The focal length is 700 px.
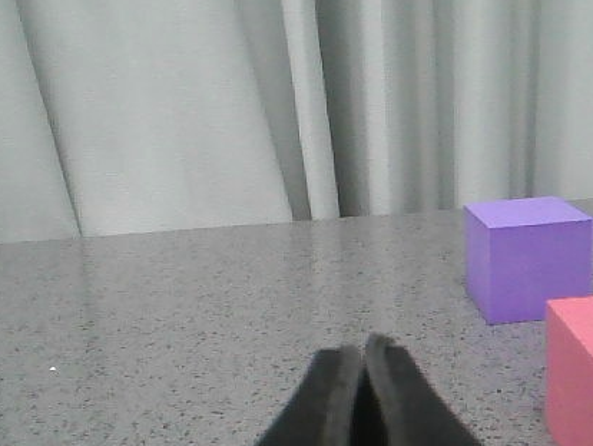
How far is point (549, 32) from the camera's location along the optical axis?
2.126 ft

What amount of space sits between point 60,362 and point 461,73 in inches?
16.75

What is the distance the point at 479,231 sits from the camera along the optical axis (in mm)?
415

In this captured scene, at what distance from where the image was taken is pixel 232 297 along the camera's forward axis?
1.606ft

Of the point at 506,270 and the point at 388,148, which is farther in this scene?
the point at 388,148

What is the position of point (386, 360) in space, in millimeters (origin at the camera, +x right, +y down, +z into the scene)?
(13, 21, 105)

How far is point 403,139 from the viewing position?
0.670m

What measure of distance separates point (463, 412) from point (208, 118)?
1.351 feet

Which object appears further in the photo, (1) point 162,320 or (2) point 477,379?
(1) point 162,320

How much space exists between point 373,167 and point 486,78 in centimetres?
13.3

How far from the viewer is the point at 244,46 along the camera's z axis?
63.6 cm

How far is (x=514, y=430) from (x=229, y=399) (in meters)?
0.139

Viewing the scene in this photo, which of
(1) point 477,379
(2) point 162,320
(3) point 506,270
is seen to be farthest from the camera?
(2) point 162,320

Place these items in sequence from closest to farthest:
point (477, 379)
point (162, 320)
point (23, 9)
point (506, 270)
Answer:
point (477, 379) → point (506, 270) → point (162, 320) → point (23, 9)

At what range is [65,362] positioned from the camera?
41.5cm

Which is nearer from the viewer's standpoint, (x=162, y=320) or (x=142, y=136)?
(x=162, y=320)

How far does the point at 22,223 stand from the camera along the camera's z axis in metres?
0.678

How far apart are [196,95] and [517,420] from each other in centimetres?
43.9

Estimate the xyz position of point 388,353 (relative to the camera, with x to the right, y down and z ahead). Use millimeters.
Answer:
(14, 20, 108)

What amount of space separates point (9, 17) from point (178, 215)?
0.218m

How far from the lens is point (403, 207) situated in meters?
0.685

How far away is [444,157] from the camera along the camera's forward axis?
682 millimetres

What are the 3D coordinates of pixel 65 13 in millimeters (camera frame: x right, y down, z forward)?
(-199, -181, 636)
